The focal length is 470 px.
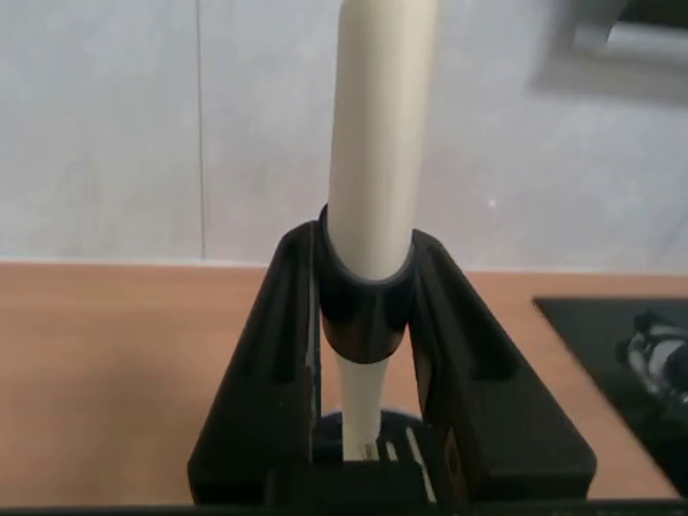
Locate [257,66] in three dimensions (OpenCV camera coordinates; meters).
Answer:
(-0.103, -0.225, 0.548)

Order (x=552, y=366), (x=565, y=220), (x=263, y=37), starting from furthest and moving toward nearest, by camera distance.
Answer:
(x=565, y=220), (x=552, y=366), (x=263, y=37)

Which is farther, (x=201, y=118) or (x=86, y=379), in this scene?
(x=201, y=118)

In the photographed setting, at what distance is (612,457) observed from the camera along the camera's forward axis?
52.1 cm

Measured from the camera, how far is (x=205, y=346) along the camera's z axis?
0.535 metres

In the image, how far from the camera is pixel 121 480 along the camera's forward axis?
0.390 m

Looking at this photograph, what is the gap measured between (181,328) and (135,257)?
0.182 metres

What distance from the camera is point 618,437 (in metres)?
0.547

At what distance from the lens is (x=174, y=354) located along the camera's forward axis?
514 millimetres

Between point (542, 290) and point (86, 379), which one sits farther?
point (542, 290)

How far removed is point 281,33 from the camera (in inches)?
20.89

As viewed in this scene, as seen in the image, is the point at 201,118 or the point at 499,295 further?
the point at 499,295

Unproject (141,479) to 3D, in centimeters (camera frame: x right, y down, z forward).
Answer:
(-17.7, 19.3, 39.5)

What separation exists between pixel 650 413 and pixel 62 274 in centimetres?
76.5

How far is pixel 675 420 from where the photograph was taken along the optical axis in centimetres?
58.6

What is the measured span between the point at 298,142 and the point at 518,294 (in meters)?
0.420

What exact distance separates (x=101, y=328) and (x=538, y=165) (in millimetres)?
628

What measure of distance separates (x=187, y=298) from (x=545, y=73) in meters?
0.545

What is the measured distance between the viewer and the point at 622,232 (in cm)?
81.2

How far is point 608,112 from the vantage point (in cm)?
66.2

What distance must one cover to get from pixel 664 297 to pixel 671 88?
0.372 m

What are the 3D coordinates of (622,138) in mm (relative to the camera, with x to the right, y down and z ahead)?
(406, -174, 693)

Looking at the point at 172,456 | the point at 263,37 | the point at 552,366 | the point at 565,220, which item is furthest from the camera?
the point at 565,220
